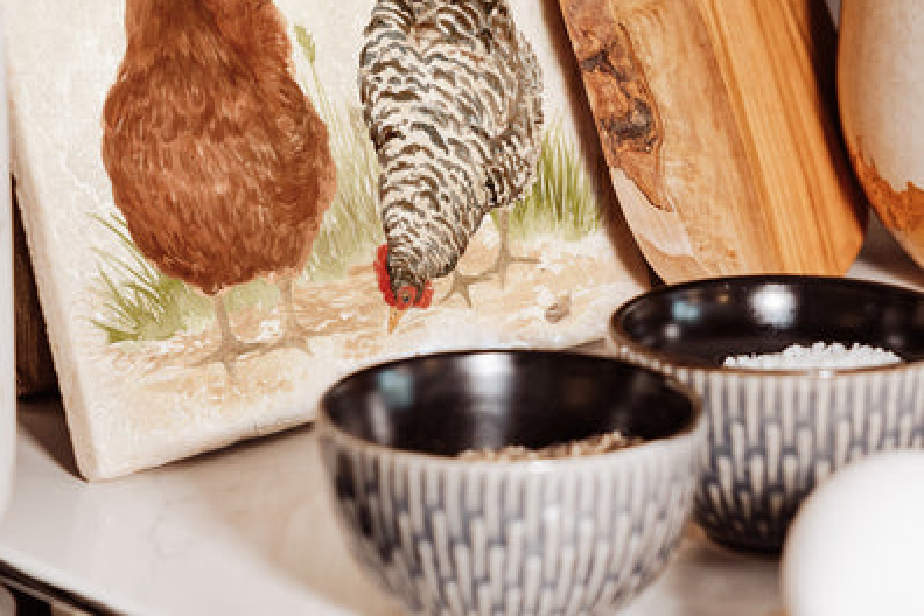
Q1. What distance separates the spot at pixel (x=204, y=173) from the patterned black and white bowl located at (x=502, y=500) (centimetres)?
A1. Straight line: 19.6 centimetres.

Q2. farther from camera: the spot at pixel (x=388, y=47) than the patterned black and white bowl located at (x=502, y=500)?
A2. yes

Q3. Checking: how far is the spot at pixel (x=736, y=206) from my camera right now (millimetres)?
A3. Maybe 989 millimetres.

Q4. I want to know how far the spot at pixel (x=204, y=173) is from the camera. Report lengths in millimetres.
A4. About 867 millimetres.

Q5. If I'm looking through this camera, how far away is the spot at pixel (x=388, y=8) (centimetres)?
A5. 92.7 centimetres or so.

